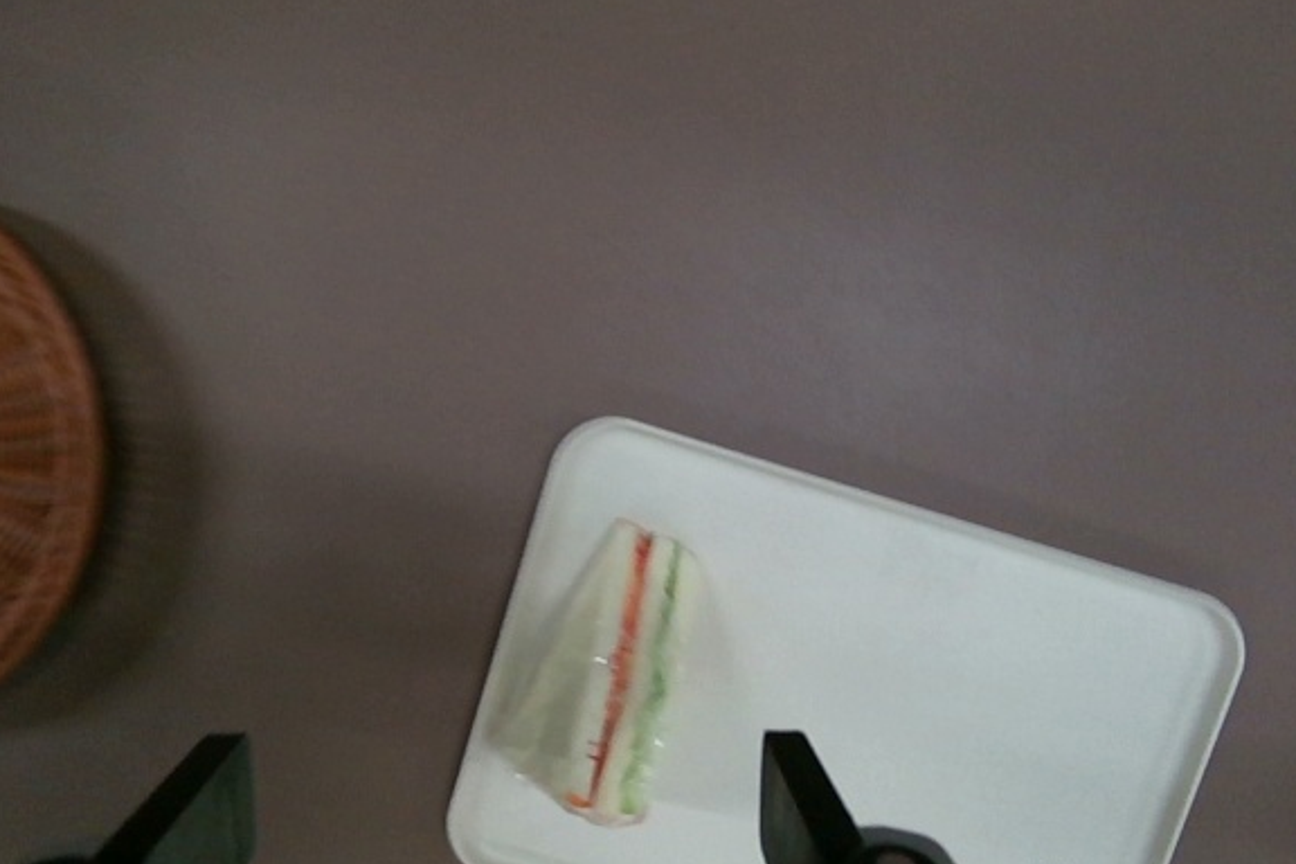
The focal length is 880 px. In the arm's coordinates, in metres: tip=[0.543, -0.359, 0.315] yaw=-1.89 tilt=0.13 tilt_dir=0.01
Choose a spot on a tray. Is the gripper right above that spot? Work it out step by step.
Tray: at (968, 667)
Spot straight below the gripper: (613, 527)
Error right in the picture: about 0.190 m
Error up in the picture: about -0.077 m
Picture right, in the arm's axes = (cos(yaw), sin(yaw)) = (cos(-1.89), sin(-1.89)) = (-0.314, -0.949)
Picture up, in the arm's axes = (-sin(yaw), cos(yaw)) = (0.949, -0.314)
Move = error right * picture right + error up * picture up = 0.190 * (-0.314, -0.949) + (-0.077) * (0.949, -0.314) = (-0.133, -0.156) m
Goal = tip + move = (0.543, -0.359) + (-0.133, -0.156) = (0.410, -0.515) m
Distance to move = sqrt((-0.133)^2 + (-0.156)^2) = 0.205 m
Lined up (within 0.02 m)? 0.205 >= 0.02, so no
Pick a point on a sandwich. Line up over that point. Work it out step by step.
Sandwich: at (619, 676)
Spot straight below the gripper: (613, 527)
Error right in the picture: about 0.003 m
Error up in the picture: about -0.076 m
Picture right, in the arm's axes = (cos(yaw), sin(yaw)) = (cos(-1.89), sin(-1.89)) = (-0.314, -0.949)
Picture up, in the arm's axes = (-sin(yaw), cos(yaw)) = (0.949, -0.314)
Move = error right * picture right + error up * picture up = 0.003 * (-0.314, -0.949) + (-0.076) * (0.949, -0.314) = (-0.073, 0.021) m
Goal = tip + move = (0.543, -0.359) + (-0.073, 0.021) = (0.470, -0.338) m
Distance to move = sqrt((-0.073)^2 + 0.021^2) = 0.076 m
Already lined up (within 0.02 m)? 0.076 >= 0.02, so no
